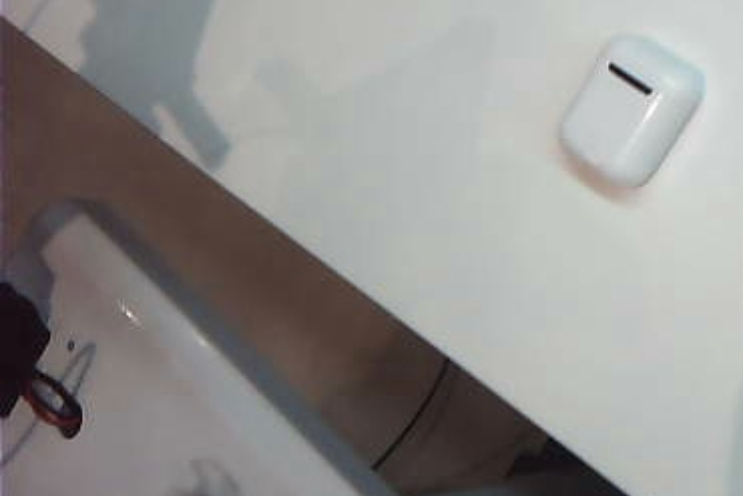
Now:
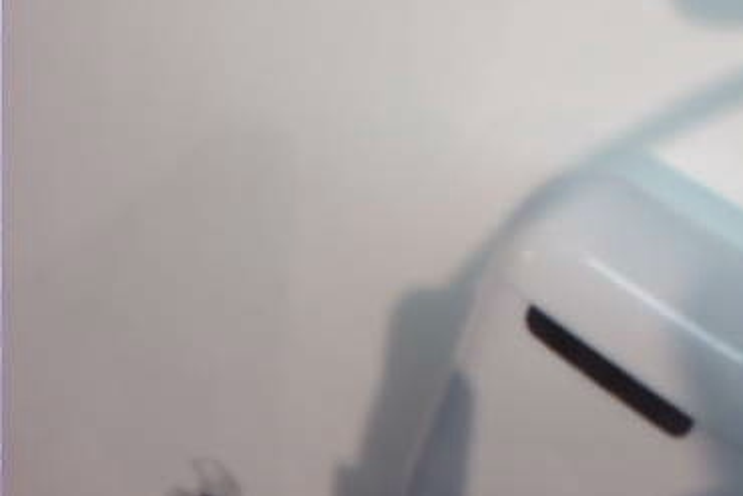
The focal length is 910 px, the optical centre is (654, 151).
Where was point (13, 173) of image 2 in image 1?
[375, 45]
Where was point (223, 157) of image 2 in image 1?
[486, 41]
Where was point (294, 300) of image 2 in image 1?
[508, 95]
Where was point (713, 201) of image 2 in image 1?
[674, 58]
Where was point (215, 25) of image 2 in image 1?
out of view
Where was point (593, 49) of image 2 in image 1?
[641, 7]
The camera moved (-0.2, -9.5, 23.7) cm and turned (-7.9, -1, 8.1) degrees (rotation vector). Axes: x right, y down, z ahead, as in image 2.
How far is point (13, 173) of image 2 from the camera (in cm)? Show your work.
In image 1: (375, 45)
Lens distortion: small
Without the rotation = (375, 45) rotated by (7.9, 1, -8.1) degrees = (365, -43)
Disparity in x = 365 - 13 = 352 px
Pixels from centre = 365 - 654 = -289 px
Depth = (focal length * move right - pixels from centre * move ahead) / disparity = (910 * (-0.2) - (-289) * 23.7) / 352 = (-182 - (-6849.3)) / 352 = 6667.3 / 352 = 18.9 cm
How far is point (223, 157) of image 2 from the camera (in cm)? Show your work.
In image 1: (486, 41)
Lens distortion: small
Without the rotation = (486, 41) rotated by (7.9, 1, -8.1) degrees = (475, -64)
Disparity in x = 475 - 223 = 252 px
Pixels from centre = 475 - 654 = -179 px
Depth = (focal length * move right - pixels from centre * move ahead) / disparity = (910 * (-0.2) - (-179) * 23.7) / 252 = (-182 - (-4242.3)) / 252 = 4060.3 / 252 = 16.1 cm
